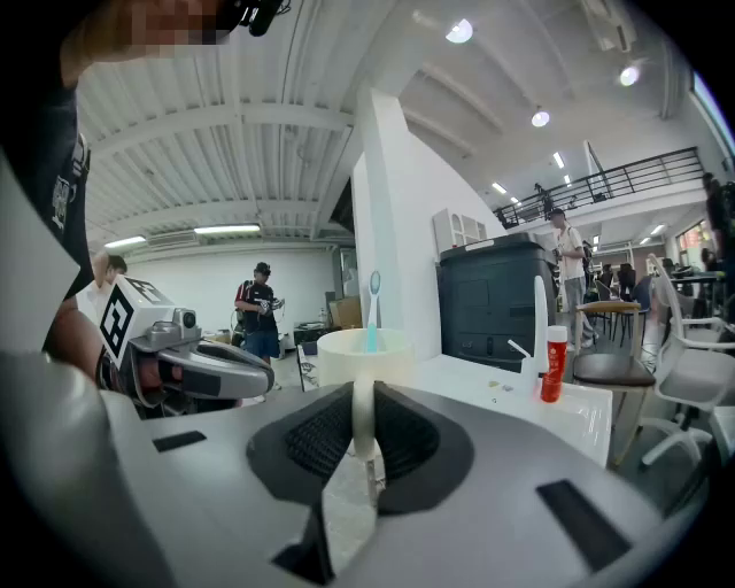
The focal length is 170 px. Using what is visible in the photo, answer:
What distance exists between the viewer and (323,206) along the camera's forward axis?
8.591 feet

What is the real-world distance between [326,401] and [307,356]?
1.240 m

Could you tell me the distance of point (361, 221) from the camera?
1.826 meters

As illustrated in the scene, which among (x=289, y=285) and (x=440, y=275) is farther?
(x=289, y=285)

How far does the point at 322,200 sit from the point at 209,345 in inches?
111.30

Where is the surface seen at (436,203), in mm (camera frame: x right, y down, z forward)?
(953, -1261, 2136)

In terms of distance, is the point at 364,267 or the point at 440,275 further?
the point at 364,267

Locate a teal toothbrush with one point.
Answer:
(373, 301)

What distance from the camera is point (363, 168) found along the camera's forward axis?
1856 mm

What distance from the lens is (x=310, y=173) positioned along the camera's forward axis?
2.083 metres

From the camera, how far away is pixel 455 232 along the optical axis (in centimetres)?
204.1

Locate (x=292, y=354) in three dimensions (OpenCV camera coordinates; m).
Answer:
(-1.650, 1.292, 3.515)

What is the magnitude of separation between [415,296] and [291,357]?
3.338m

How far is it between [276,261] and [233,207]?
1.677 m

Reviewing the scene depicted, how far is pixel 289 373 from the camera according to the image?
8.178ft

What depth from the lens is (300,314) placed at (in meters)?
3.950

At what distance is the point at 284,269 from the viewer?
3917 mm

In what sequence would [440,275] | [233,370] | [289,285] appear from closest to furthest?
[233,370] < [440,275] < [289,285]
